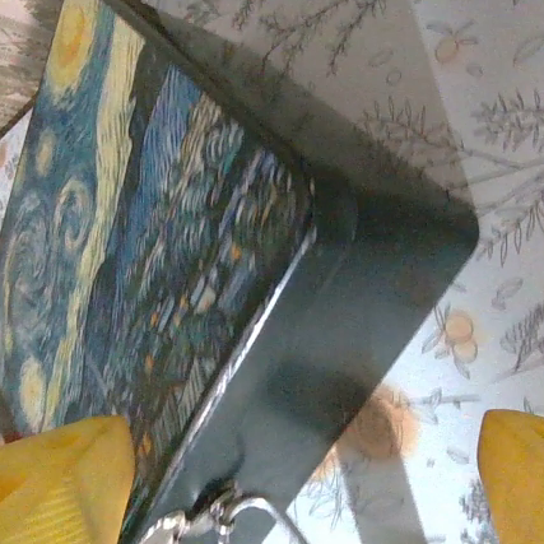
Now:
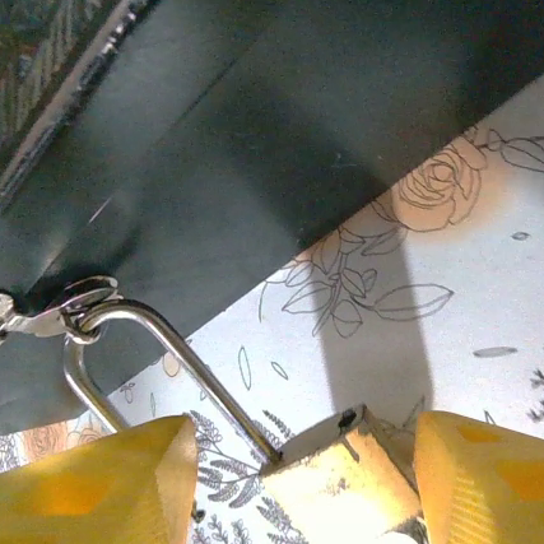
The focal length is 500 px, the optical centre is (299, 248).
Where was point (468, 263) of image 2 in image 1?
[407, 480]
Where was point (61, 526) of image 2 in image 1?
on the gripper
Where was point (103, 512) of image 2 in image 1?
on the gripper
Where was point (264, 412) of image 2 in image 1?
out of view
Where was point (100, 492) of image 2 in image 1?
on the gripper
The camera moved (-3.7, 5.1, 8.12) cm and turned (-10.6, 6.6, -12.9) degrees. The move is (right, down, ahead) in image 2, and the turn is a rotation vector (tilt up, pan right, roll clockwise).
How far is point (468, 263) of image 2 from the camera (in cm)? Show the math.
Match in image 1: (407, 480)
Lens distortion: small
Without the rotation = (407, 480) rotated by (10.6, -6.6, 12.9) degrees = (303, 384)
Disparity in x = 303 - 468 = -165 px
Pixels from centre = 303 - 299 = 4 px
Depth = (focal length · move right - pixels from centre · move ahead) / disparity = (500 · (-3.7) - 4 · 8.12) / (-165) = (-1850 - 32.48) / (-165) = -1882.48 / (-165) = 11.4 cm
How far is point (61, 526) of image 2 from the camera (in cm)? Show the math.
Match in image 1: it moves with the camera, so can't triangulate
Estimated depth ≈ 5.8 cm
